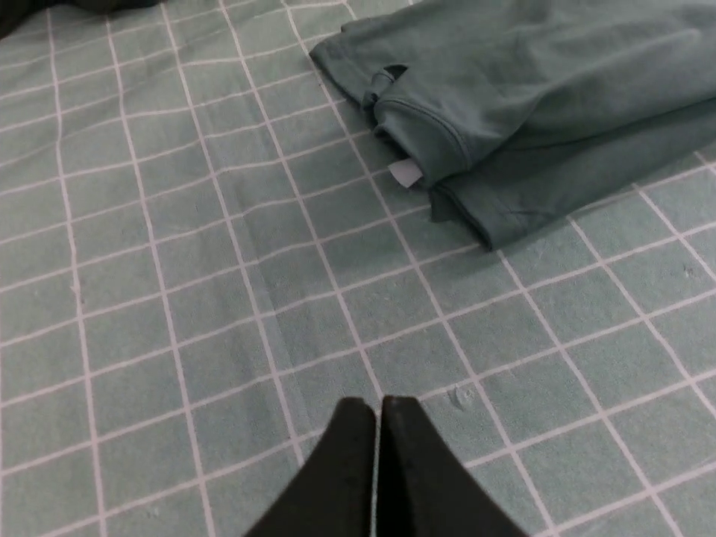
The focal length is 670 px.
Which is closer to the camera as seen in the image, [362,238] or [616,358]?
[616,358]

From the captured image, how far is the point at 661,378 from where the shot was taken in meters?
0.327

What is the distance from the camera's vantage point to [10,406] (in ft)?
1.157

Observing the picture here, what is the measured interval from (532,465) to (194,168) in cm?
28.4

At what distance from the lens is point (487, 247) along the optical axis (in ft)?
1.265

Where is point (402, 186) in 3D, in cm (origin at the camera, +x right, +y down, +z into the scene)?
(2.8, -5.2, 42.3)

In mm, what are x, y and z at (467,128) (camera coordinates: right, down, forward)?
(60, -77, 370)

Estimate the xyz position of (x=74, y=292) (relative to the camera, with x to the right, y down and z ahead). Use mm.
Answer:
(-165, 14, 395)

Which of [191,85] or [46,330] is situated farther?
[191,85]

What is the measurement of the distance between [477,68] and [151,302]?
9.45 inches

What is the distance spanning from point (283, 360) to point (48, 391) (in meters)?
0.124

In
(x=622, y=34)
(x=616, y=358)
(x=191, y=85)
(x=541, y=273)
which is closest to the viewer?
(x=616, y=358)

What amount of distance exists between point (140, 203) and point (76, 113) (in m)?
0.119

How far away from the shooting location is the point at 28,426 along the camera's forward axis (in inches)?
13.56

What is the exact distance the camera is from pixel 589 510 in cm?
29.2

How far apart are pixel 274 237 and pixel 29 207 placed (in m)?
0.168

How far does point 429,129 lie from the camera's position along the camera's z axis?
375mm

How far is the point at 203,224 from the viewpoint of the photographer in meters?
0.418

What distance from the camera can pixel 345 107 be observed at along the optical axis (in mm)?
474

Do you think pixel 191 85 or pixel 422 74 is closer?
pixel 422 74

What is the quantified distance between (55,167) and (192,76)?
12.2cm

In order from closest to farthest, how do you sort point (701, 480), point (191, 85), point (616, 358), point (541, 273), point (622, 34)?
point (701, 480), point (616, 358), point (541, 273), point (622, 34), point (191, 85)

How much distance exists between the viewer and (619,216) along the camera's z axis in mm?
392
